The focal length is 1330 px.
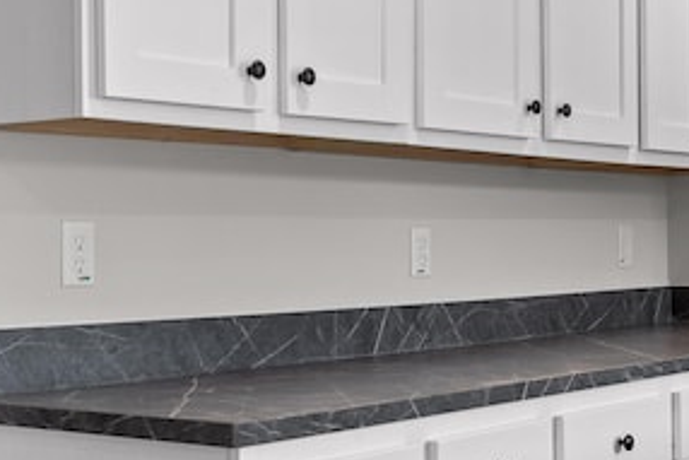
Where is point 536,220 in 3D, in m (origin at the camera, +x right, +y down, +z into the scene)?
(0.50, -0.03, 3.45)

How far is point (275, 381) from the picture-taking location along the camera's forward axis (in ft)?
7.75

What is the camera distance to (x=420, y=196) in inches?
122

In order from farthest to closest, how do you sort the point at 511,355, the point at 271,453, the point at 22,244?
the point at 511,355, the point at 22,244, the point at 271,453

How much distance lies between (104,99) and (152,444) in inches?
20.9

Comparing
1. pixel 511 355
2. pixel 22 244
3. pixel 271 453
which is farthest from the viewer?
pixel 511 355

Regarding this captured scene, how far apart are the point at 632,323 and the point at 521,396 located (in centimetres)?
159

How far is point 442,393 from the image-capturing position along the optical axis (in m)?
2.11

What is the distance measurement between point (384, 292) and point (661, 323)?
4.07 ft

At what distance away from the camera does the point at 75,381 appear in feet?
7.65

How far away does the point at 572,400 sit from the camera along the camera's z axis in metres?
2.41

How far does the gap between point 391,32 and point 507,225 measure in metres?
0.98

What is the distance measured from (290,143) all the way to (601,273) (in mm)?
1392

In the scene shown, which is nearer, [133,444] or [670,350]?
[133,444]

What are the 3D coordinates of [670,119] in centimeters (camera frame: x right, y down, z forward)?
(83, -28, 333)

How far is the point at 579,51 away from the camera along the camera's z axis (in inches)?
119

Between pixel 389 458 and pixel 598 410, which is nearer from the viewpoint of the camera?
pixel 389 458

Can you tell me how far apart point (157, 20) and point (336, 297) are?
3.02 feet

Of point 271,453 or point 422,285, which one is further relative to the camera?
point 422,285

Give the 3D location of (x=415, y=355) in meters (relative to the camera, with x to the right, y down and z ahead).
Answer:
(0.16, 0.27, 2.92)

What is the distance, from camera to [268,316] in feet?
8.80

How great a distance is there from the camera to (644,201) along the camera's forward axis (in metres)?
3.90

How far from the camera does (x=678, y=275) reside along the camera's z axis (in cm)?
398
